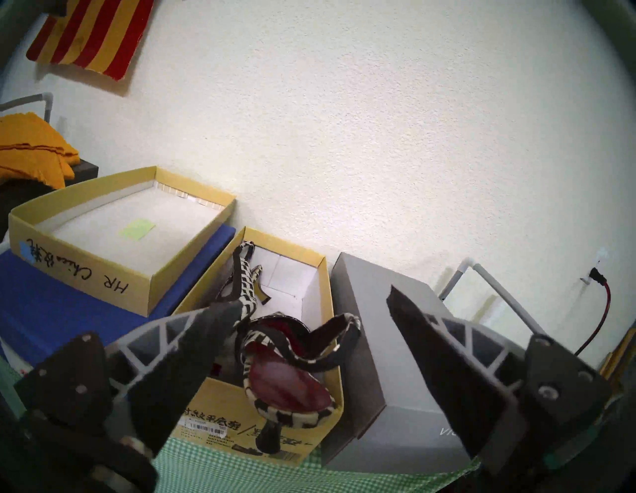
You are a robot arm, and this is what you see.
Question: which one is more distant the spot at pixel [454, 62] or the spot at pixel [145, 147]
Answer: The spot at pixel [145, 147]

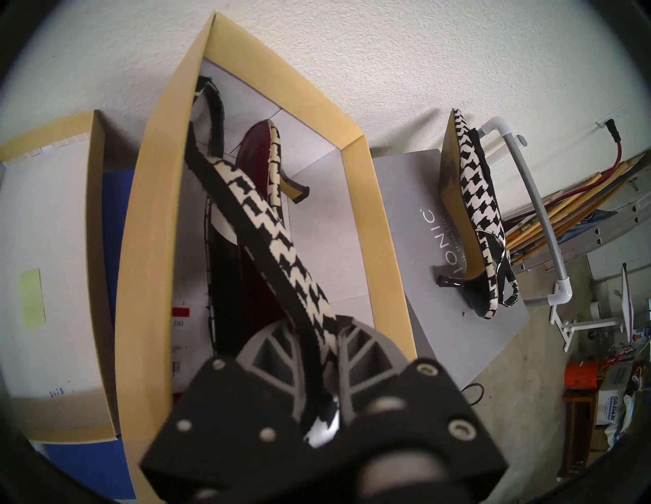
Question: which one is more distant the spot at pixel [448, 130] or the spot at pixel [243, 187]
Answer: The spot at pixel [448, 130]

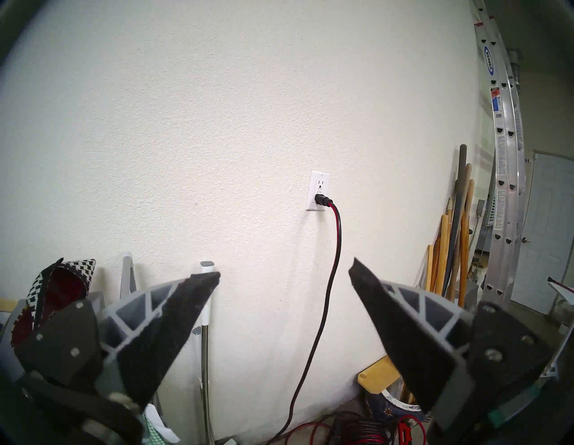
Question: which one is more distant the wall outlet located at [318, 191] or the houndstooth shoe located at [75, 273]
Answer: The wall outlet

